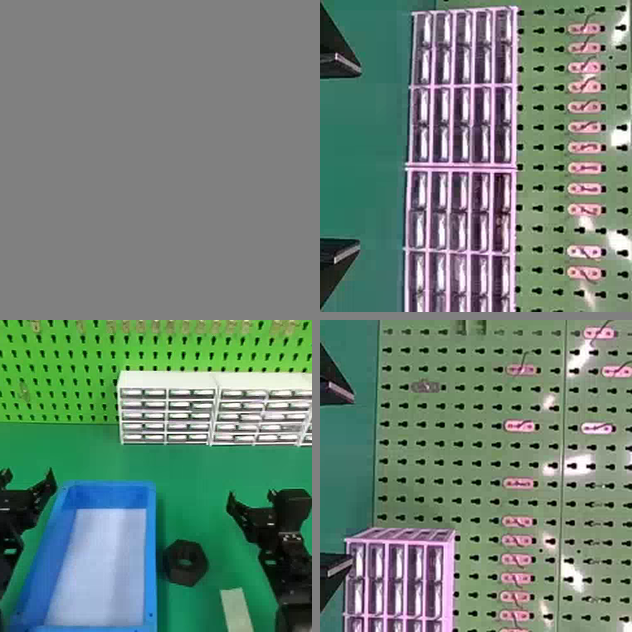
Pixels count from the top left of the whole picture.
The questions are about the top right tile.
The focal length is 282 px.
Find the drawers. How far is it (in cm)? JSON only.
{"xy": [462, 169], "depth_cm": 55.5}
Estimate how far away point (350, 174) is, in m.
0.389
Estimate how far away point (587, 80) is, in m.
0.688
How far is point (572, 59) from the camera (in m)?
0.695
